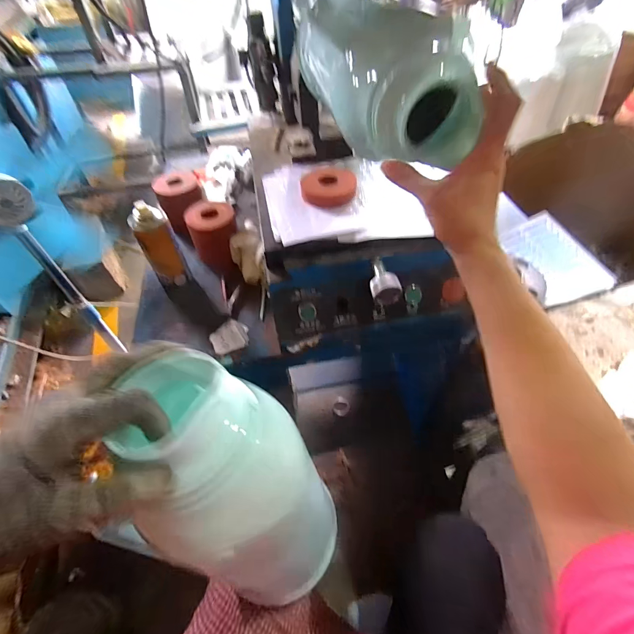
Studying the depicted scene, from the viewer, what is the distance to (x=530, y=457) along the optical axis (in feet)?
0.897

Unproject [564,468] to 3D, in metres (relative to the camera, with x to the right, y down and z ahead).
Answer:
(0.182, 0.111, 0.255)

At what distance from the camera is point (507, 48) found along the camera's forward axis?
81.80 inches

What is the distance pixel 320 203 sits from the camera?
0.602m

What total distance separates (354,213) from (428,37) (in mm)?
284

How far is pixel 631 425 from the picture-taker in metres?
0.460

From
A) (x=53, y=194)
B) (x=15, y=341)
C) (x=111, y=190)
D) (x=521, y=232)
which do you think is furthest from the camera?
(x=111, y=190)

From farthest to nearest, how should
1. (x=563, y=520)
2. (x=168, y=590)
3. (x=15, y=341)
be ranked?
(x=15, y=341)
(x=168, y=590)
(x=563, y=520)

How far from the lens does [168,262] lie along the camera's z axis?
0.666 metres

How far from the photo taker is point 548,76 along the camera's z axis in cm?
205.2

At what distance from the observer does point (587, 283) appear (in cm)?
67.2

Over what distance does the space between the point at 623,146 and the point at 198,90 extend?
6.143 feet

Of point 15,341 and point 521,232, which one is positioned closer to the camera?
point 521,232

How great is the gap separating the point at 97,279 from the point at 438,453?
1.551 metres

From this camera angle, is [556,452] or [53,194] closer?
[556,452]

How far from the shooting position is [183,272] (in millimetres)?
698

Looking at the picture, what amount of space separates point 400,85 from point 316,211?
0.982 ft

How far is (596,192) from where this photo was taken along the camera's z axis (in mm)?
1150

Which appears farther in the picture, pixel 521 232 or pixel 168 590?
pixel 168 590

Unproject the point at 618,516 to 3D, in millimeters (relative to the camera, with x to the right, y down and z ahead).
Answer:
(198, 131, 228)

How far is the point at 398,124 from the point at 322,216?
0.278 meters

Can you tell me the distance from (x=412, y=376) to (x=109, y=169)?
7.321ft

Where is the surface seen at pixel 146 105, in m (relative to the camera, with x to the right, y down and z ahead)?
(-0.956, -1.187, 1.941)
